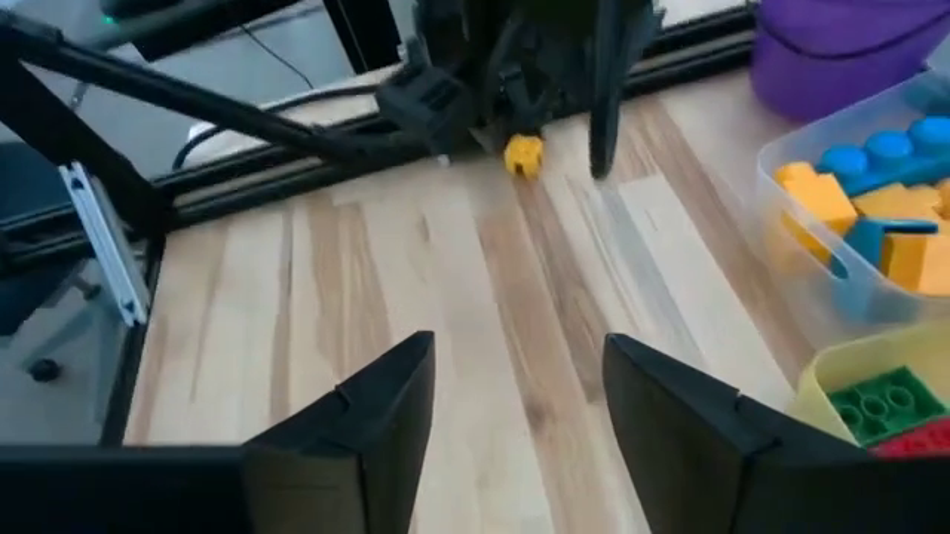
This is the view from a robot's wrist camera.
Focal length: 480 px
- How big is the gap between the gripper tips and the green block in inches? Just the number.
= 11.4
